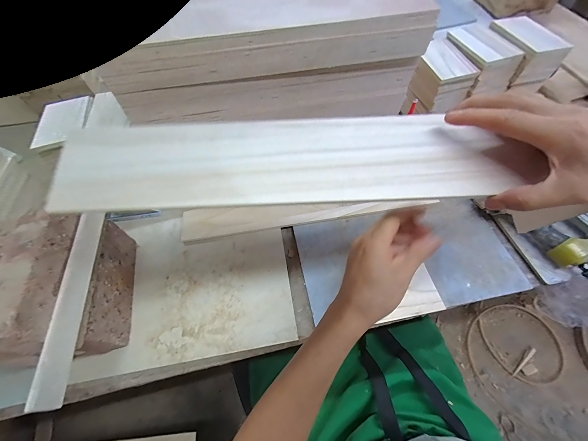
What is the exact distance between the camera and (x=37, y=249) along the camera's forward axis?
0.294m

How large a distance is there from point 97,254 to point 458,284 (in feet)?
2.030

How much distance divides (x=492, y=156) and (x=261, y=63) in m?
0.373

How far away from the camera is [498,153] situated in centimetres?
23.3

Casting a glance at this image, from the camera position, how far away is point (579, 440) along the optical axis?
82.4cm

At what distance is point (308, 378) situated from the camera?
24.5cm

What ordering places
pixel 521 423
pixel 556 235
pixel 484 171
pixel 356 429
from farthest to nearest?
1. pixel 521 423
2. pixel 556 235
3. pixel 356 429
4. pixel 484 171

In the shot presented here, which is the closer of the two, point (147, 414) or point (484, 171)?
point (484, 171)

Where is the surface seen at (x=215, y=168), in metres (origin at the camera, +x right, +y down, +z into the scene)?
(-0.074, -0.050, 0.236)

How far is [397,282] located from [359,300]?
0.040m

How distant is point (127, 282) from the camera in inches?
17.88

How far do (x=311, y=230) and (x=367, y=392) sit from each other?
297 millimetres

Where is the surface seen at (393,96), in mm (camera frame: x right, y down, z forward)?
(213, -266, 534)

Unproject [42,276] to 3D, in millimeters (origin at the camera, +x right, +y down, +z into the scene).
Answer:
(-294, 65, 291)

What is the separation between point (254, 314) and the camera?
17.38 inches

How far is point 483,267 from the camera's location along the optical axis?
1.548ft

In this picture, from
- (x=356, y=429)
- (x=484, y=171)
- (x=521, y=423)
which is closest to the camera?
(x=484, y=171)

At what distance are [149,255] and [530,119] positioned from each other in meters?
0.591

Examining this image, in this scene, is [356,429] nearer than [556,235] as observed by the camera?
Yes

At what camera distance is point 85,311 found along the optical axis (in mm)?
342

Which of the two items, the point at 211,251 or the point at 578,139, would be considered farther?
the point at 211,251

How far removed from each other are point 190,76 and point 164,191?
293 millimetres

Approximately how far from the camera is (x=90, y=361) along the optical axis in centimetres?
41.3
